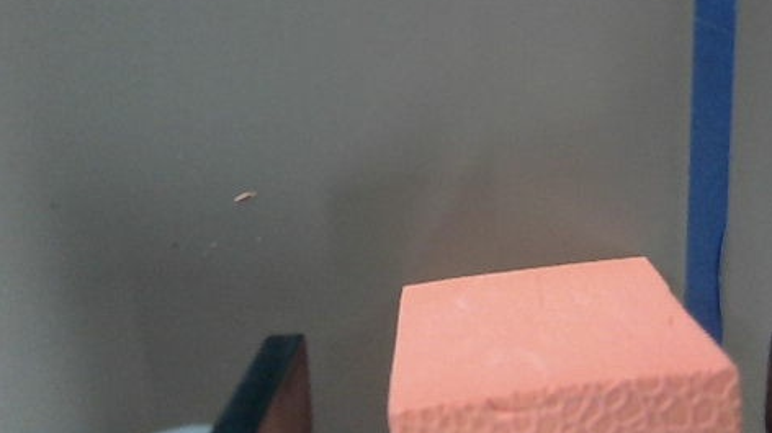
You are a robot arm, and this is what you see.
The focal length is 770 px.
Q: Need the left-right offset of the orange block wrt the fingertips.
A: 0.003 m to the right.
